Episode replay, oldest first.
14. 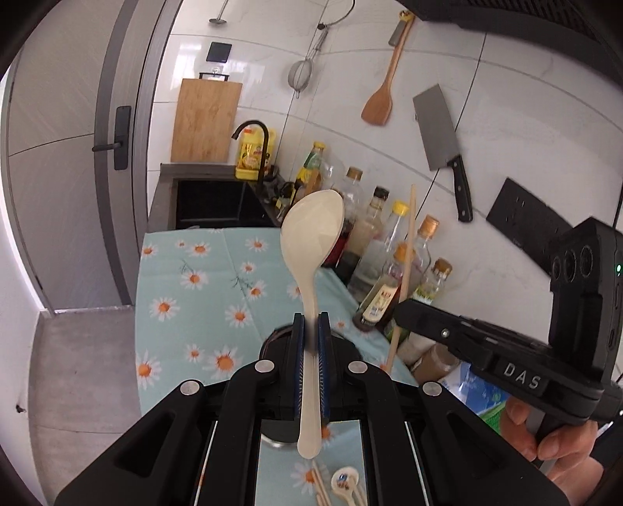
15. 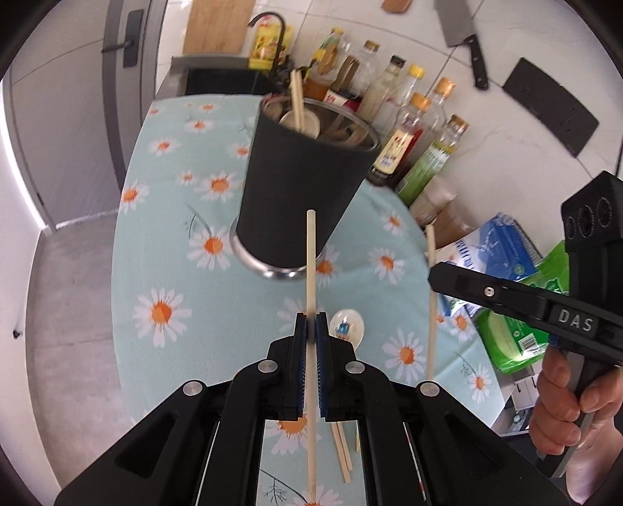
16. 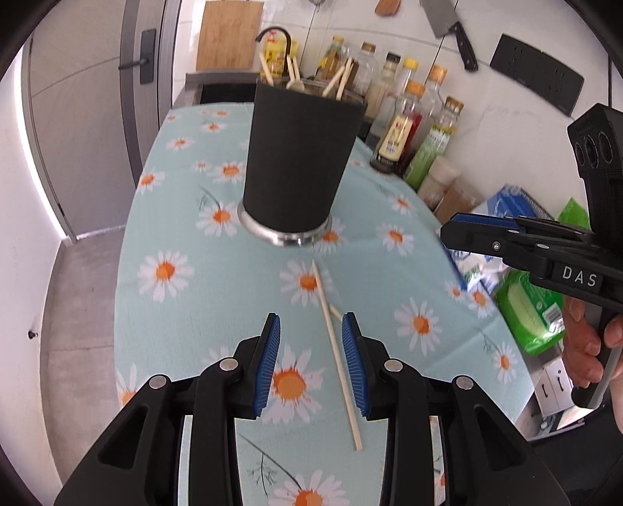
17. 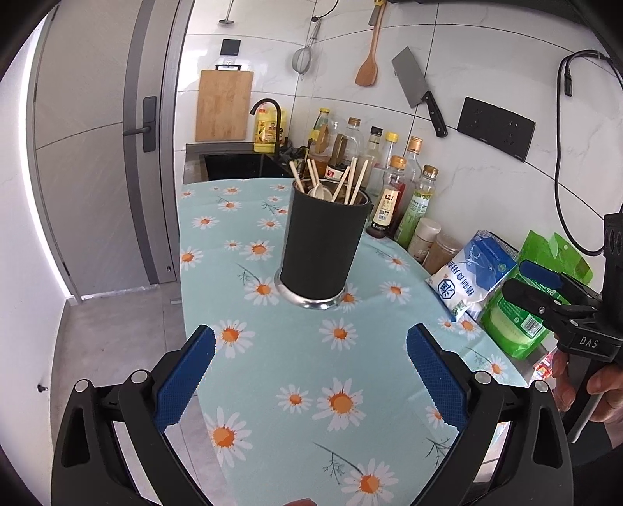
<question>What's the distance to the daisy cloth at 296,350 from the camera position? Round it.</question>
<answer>11 inches</answer>
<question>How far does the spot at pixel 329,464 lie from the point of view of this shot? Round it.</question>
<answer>7 inches</answer>
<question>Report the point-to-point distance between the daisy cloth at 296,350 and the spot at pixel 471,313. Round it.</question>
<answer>14 inches</answer>
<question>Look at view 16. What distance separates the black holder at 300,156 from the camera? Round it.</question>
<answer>8 inches</answer>
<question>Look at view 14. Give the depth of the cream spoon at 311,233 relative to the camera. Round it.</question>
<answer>4 inches</answer>
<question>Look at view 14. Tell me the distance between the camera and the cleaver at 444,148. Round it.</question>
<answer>15 inches</answer>
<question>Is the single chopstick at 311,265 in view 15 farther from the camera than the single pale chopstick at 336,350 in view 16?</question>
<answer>No</answer>
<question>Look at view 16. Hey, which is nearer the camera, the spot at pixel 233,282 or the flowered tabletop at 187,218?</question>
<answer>The spot at pixel 233,282</answer>
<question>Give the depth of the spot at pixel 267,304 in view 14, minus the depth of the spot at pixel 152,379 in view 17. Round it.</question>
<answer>16 inches</answer>
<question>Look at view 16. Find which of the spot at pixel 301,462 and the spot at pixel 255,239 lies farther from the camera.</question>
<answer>The spot at pixel 255,239</answer>
